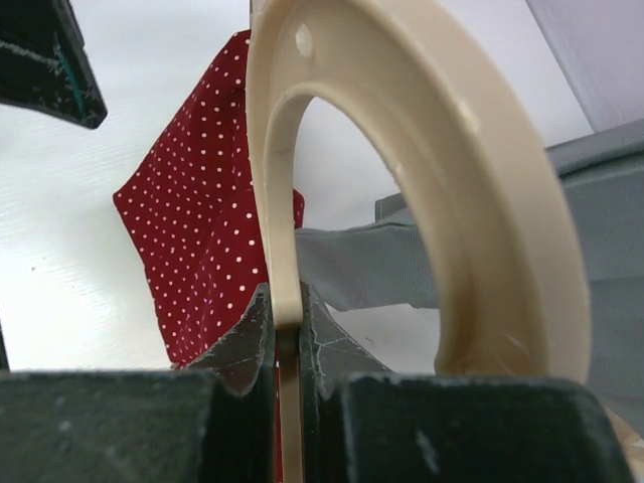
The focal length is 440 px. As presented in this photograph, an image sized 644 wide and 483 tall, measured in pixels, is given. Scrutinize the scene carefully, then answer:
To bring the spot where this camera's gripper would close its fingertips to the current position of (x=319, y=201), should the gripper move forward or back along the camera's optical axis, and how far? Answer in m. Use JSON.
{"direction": "forward", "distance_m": 0.303}

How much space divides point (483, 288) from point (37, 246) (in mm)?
407

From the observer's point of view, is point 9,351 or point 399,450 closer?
point 399,450

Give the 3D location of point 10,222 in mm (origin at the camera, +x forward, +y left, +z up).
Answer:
(369, 279, 17)

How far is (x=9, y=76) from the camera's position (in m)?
0.158

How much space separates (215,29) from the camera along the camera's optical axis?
478 millimetres

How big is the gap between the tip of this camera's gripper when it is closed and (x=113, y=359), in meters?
0.283

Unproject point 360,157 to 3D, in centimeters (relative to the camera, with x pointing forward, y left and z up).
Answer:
(48.0, -4.1, 9.2)

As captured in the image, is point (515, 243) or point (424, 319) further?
point (424, 319)

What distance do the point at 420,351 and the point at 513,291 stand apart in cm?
38.5

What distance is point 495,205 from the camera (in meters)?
0.064

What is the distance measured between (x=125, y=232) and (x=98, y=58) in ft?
0.628

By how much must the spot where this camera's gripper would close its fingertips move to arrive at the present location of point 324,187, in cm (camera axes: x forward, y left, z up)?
(30.9, -1.3, 7.4)

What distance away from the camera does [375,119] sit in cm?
8.0

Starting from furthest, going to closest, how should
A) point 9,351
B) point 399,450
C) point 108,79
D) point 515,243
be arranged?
point 108,79 > point 9,351 > point 515,243 > point 399,450

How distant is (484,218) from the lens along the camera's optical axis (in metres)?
0.068

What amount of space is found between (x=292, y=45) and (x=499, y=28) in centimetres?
60.8

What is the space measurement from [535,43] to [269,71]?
0.625 meters

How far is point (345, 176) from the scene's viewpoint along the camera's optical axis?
46.9 cm

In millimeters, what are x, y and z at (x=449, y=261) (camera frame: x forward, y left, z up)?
(80, -23, -4)

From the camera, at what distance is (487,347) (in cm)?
8.2

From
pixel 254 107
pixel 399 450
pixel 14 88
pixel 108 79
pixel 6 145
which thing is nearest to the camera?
pixel 399 450

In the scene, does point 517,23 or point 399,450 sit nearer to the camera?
point 399,450

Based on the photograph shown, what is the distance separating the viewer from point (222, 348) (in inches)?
3.47

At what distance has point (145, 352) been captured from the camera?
0.369m

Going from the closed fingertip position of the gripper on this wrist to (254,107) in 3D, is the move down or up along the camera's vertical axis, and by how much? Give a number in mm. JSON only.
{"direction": "up", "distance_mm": 55}
